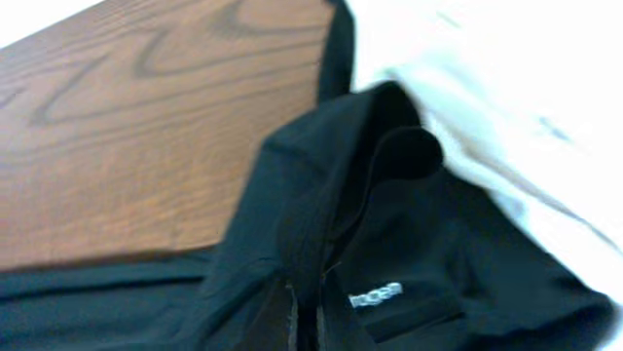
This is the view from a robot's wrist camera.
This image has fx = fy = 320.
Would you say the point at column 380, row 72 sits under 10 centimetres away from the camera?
no
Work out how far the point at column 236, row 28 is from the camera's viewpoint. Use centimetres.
26.6 centimetres
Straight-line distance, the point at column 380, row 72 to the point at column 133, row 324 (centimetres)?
27.0 centimetres
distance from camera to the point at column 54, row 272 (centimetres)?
29.0 centimetres
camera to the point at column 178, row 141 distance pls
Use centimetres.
26.8 centimetres
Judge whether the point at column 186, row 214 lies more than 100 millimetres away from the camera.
yes
